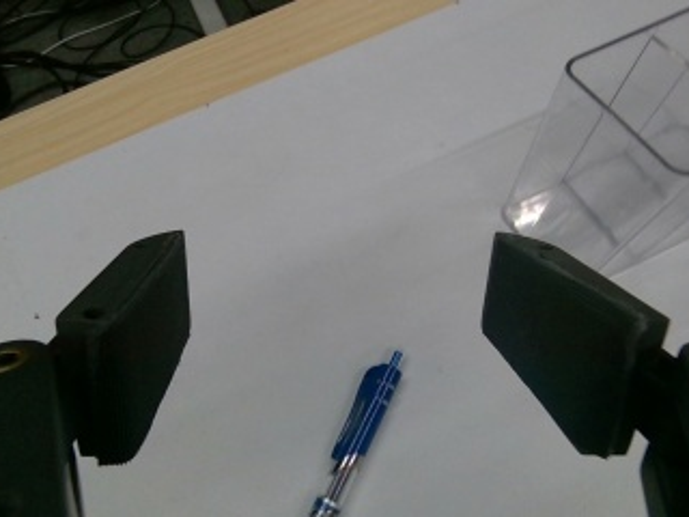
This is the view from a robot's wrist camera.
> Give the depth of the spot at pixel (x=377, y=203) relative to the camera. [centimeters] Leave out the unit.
27.8
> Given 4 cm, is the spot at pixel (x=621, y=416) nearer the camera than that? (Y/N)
N
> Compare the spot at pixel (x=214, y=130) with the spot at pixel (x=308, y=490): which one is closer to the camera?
spot at pixel (x=308, y=490)
